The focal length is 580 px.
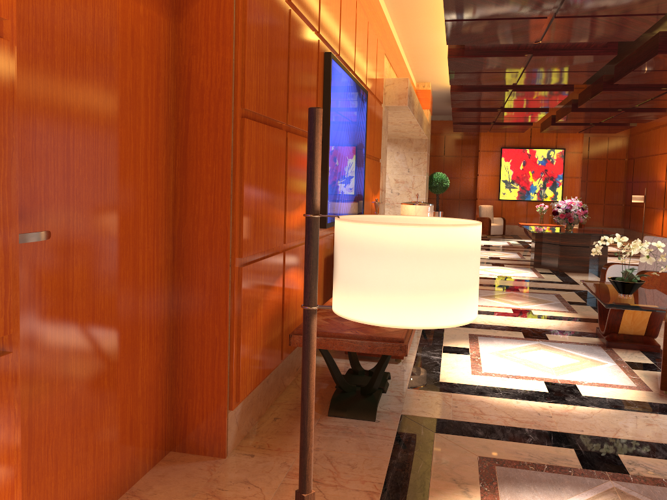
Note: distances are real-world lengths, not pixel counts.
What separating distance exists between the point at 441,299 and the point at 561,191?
19045 millimetres

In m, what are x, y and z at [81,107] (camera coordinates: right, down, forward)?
(-1.01, -0.48, 2.32)

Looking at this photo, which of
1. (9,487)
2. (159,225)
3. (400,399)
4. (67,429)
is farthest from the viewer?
(400,399)

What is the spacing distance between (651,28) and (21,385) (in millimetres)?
10298

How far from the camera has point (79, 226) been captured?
92.0 inches

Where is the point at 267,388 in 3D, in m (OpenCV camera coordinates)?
(-0.44, 1.07, 3.80)

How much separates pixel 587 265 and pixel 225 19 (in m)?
9.42

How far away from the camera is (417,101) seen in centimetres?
1090

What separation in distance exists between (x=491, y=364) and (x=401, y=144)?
10.6 m

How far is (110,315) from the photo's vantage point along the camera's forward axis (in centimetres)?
258

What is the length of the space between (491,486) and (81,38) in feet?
9.23

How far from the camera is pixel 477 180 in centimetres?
2138

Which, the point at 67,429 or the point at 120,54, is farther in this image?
the point at 120,54

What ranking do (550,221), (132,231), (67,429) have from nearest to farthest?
(67,429) → (132,231) → (550,221)

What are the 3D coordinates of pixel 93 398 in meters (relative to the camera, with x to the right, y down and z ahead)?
(-1.03, 0.74, 2.48)

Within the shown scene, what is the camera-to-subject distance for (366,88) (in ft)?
23.1

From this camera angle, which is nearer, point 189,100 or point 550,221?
point 189,100

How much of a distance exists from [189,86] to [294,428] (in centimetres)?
211

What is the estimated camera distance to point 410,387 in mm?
4335

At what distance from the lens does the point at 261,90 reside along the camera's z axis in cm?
329

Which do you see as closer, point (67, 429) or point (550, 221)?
point (67, 429)

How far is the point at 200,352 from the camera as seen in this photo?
3.12 m

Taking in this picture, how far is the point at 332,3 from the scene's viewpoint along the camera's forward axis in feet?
16.2
